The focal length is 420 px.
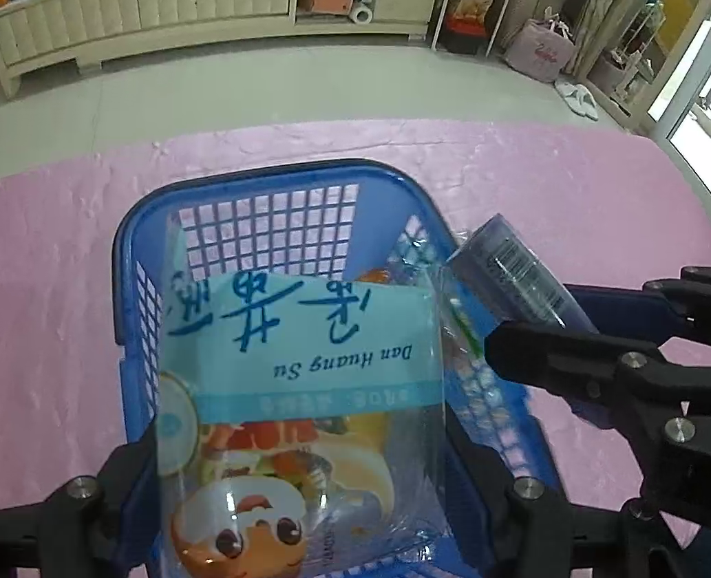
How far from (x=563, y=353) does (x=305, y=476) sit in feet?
0.248

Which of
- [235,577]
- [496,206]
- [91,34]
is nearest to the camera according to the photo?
[235,577]

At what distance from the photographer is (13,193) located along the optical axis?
335 millimetres

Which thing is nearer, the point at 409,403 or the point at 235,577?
the point at 235,577

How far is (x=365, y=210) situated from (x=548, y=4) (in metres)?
1.917

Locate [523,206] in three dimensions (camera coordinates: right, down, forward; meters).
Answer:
(0.195, -0.093, 0.451)

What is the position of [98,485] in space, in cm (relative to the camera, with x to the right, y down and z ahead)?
(-5.1, 4.1, 6.7)

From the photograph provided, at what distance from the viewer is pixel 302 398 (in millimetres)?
89

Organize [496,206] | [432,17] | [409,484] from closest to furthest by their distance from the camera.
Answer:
[409,484], [496,206], [432,17]

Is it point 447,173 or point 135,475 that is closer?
point 135,475

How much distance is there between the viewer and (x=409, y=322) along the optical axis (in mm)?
104

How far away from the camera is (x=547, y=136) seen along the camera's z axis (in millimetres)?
550

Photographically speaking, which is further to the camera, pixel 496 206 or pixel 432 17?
pixel 432 17

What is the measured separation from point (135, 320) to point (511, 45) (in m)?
1.972

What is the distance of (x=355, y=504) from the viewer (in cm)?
8.5

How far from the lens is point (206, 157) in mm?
404

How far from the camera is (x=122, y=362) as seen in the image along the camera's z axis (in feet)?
0.529

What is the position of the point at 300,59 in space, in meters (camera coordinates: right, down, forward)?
(-0.174, -0.816, 1.327)

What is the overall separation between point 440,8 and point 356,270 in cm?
163.9

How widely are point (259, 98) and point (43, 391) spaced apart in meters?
1.134

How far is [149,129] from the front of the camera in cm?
103.0

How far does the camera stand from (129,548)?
0.201ft

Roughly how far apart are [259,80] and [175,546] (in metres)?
1.385
